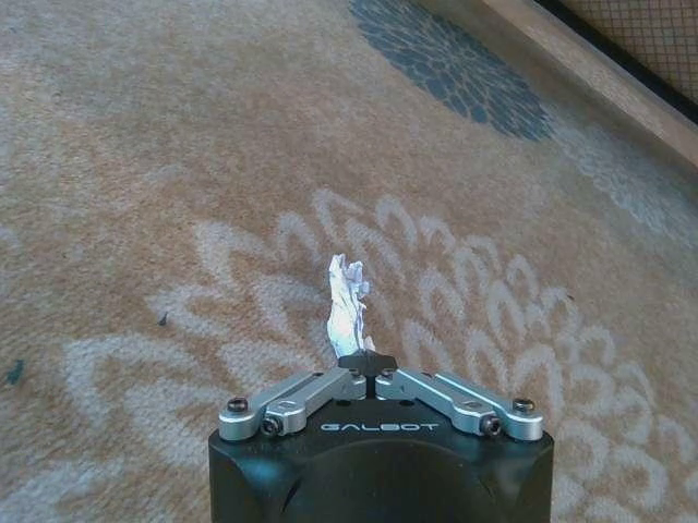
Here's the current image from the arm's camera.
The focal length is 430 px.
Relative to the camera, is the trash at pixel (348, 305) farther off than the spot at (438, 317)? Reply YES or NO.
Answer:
NO
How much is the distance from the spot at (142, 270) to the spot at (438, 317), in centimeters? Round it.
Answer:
19 cm
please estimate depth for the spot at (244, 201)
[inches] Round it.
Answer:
11 in
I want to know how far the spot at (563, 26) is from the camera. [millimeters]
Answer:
1418 mm
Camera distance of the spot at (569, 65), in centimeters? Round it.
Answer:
105 cm
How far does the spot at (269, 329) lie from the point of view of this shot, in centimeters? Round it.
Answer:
23 cm
